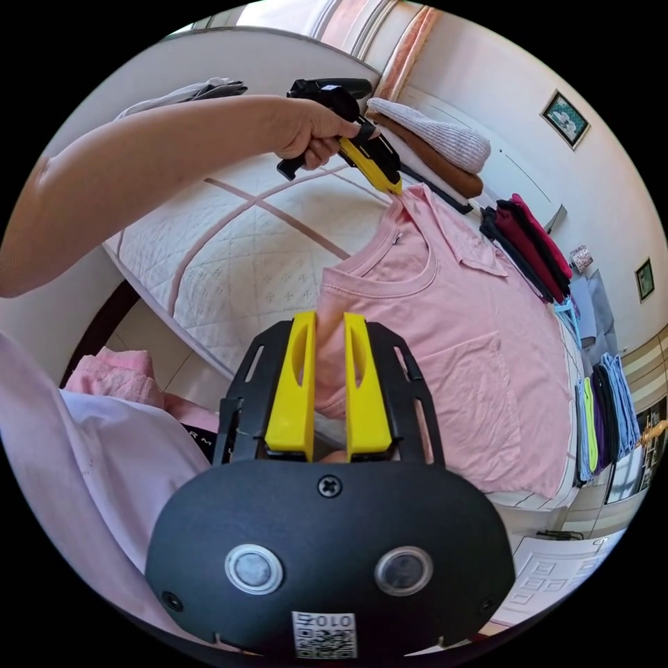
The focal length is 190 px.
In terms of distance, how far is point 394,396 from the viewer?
75 millimetres

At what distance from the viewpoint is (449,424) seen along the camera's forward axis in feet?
0.582

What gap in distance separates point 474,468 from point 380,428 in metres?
0.222

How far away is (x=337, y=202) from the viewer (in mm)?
242

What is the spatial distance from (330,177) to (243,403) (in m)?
0.383

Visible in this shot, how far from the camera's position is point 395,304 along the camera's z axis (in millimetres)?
198

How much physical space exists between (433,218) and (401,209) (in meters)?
0.118

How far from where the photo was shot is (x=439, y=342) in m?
0.198

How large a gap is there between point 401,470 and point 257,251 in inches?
8.40

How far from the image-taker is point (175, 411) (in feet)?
0.934

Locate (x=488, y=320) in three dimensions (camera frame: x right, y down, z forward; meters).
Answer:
(0.231, -0.033, 0.240)

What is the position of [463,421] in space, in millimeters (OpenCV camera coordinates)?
(143, 88, 179)

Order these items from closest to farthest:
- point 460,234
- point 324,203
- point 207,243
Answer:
point 207,243, point 324,203, point 460,234

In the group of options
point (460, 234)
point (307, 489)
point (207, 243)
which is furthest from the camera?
point (460, 234)

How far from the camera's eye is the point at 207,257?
0.172 metres

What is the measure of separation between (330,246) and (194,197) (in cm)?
21.3

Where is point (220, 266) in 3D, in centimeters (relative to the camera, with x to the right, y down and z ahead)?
(-11.9, -7.8, 17.3)

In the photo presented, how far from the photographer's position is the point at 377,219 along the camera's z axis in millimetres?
252

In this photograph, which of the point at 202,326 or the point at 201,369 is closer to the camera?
the point at 202,326

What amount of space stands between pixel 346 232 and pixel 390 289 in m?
0.092

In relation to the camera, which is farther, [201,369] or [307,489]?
[201,369]

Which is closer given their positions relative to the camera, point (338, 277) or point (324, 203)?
point (338, 277)

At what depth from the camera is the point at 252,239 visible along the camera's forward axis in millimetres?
184
